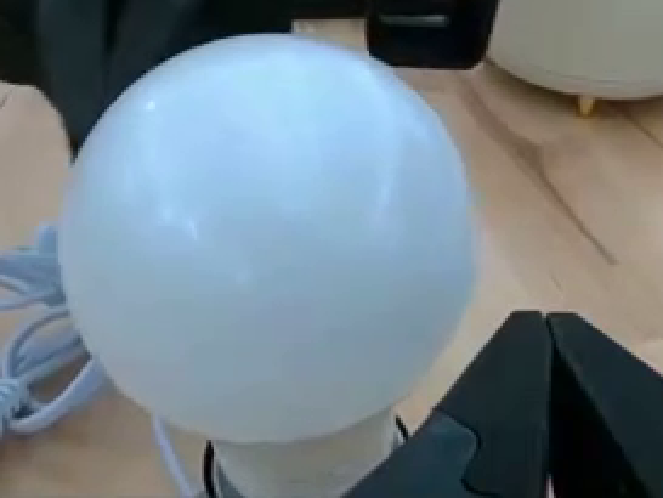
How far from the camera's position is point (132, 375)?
11.3 centimetres

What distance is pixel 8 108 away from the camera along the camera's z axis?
43.5 centimetres

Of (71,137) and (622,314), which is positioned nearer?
(71,137)

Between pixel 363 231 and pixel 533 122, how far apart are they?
356mm

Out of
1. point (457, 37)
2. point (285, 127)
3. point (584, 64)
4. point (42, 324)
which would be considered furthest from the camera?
point (584, 64)

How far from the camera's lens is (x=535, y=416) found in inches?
2.80

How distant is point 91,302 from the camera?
0.11 metres

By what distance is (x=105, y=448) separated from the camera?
26.0 cm

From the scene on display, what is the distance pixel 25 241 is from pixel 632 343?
0.25 meters

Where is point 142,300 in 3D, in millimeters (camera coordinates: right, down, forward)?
(-24, 6, 107)

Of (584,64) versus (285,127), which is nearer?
(285,127)

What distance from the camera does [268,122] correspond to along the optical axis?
10.8 cm

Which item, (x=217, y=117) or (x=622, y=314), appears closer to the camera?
(x=217, y=117)

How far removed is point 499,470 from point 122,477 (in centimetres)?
21.0

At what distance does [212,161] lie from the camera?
0.349 ft

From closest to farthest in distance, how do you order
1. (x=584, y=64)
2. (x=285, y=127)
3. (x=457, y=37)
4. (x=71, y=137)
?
(x=285, y=127) < (x=71, y=137) < (x=457, y=37) < (x=584, y=64)

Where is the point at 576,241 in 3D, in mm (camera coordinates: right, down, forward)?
(111, -3, 345)

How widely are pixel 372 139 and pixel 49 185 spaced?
0.30 meters

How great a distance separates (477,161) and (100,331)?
12.27 inches

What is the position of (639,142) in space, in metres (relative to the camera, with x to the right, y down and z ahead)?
(0.174, -0.060, 0.421)

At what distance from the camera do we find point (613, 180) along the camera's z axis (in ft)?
1.27

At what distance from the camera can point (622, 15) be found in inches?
15.68

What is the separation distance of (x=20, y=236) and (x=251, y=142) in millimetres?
266
